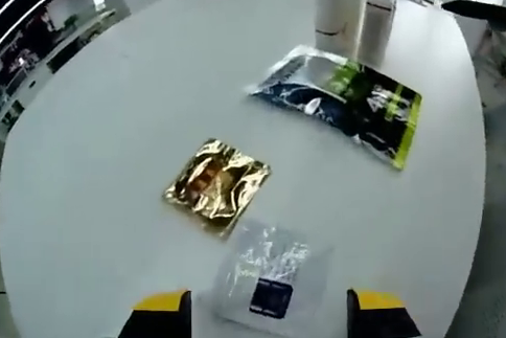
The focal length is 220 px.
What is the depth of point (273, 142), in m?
0.17
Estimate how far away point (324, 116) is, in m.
0.17
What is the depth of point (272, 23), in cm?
27.9
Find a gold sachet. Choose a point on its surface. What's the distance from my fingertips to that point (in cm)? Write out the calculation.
Where the fingertips would meet: at (259, 284), depth: about 12.4 cm
Gold sachet: at (219, 181), depth: about 16.0 cm
Ahead = object depth - fingertip depth = 16.0 - 12.4 = 3.6 cm
Right of the fingertips: about -3.0 cm
Down from the fingertips: about -6.3 cm
Total distance = sqrt(ahead^2 + right^2 + down^2) = sqrt(3.6^2 + (-3.0)^2 + (-6.3)^2) = 7.9 cm
